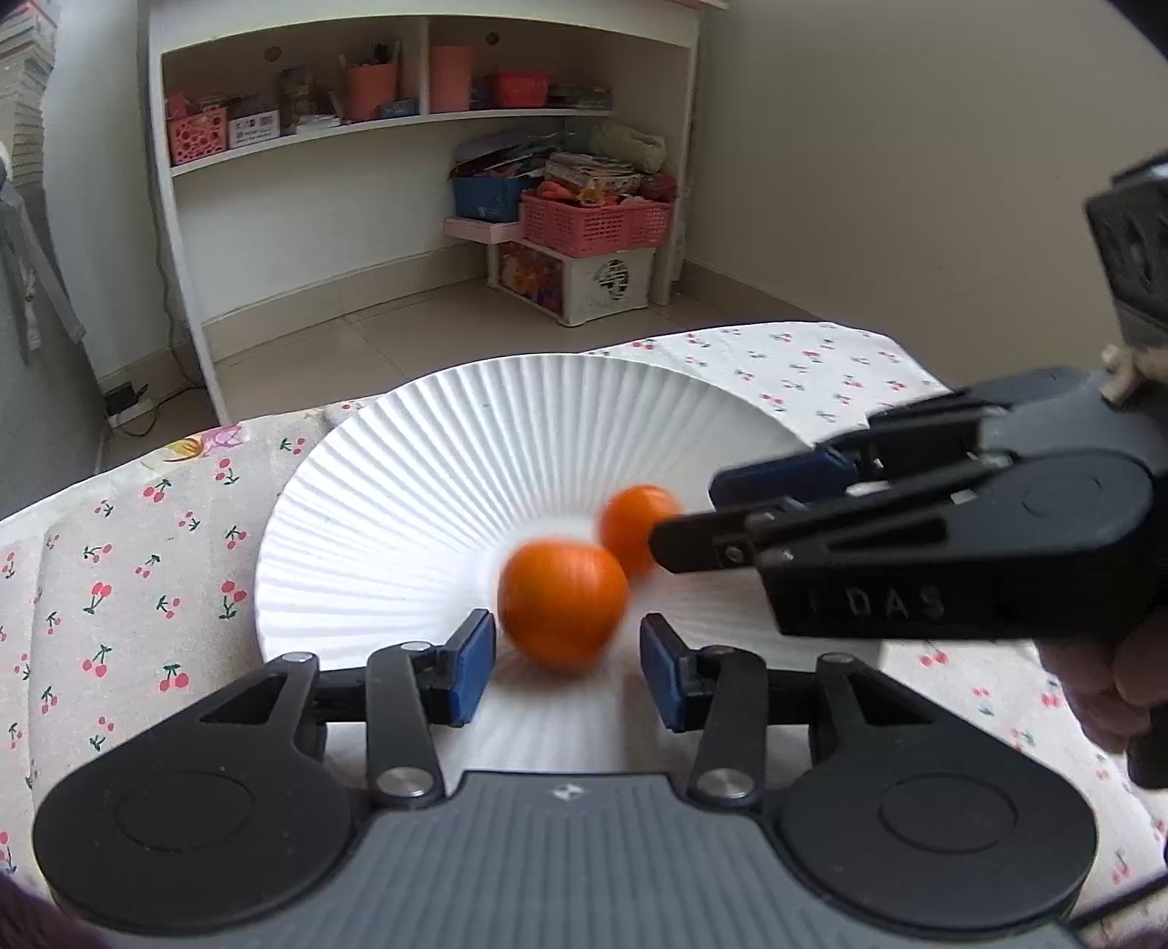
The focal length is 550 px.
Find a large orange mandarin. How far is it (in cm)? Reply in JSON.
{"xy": [561, 591], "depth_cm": 15.0}
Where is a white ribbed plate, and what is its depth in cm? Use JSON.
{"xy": [395, 528], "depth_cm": 19.2}
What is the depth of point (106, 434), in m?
0.723
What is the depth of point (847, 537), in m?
0.098
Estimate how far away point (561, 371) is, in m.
0.247
